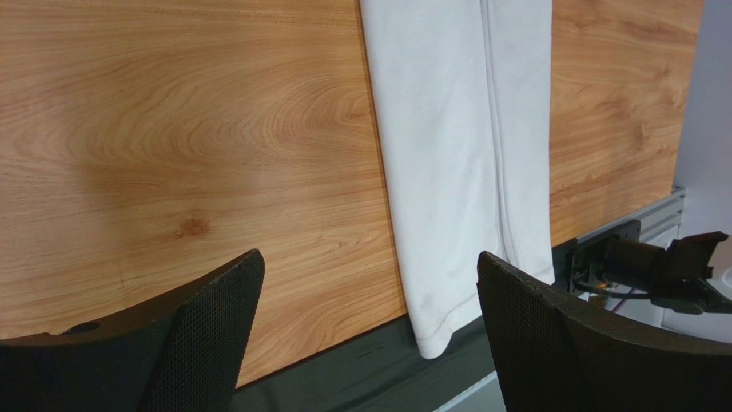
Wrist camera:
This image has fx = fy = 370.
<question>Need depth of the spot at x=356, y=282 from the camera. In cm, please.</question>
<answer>Its depth is about 29.1 centimetres.</answer>
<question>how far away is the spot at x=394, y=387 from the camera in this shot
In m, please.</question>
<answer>I'd say 0.333 metres.</answer>
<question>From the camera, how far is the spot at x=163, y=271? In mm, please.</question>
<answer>Estimated at 210 millimetres.</answer>
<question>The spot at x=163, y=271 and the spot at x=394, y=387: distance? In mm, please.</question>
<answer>About 224 millimetres apart.</answer>
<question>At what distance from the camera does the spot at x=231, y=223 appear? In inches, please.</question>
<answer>Somewhere near 8.9 inches.</answer>
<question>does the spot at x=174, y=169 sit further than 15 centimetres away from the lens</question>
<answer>Yes.</answer>
